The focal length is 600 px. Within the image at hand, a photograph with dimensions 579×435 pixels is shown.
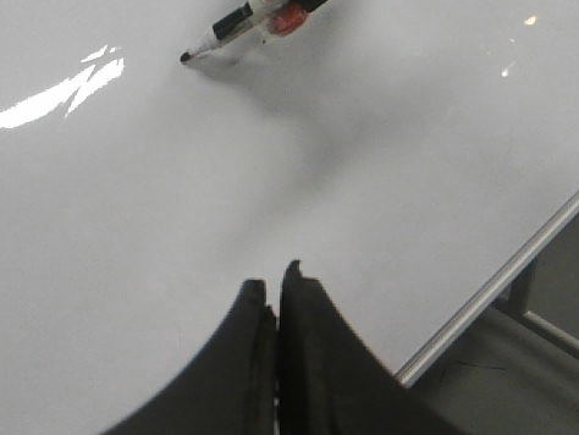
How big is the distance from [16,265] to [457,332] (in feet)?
1.158

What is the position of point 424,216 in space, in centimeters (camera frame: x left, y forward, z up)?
(-11.1, 49.6, 0.1)

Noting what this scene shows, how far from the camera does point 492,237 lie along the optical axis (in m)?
0.541

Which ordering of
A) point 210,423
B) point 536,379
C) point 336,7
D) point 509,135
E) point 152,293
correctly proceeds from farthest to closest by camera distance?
point 536,379 → point 509,135 → point 336,7 → point 152,293 → point 210,423

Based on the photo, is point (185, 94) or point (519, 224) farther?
point (519, 224)

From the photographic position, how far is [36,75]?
0.337m

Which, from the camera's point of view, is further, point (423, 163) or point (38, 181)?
point (423, 163)

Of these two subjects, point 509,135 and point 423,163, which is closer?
point 423,163

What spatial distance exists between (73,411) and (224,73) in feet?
0.752

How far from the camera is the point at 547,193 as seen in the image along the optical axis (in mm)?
580

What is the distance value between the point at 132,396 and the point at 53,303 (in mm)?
77

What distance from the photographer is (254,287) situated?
0.408 ft

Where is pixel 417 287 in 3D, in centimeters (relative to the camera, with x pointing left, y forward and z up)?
(-10.5, 49.7, -5.7)

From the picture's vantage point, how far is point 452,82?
505 mm

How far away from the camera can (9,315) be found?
13.24 inches

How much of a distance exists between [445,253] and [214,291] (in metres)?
0.212

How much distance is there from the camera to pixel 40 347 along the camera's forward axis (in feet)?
1.135

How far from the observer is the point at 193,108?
39.0 cm

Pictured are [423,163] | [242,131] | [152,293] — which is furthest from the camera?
[423,163]

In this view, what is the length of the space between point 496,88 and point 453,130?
66mm

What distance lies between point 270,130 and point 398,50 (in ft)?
0.446

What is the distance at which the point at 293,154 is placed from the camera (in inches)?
16.92

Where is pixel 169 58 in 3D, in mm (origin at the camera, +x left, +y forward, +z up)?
(77, 379, 102)
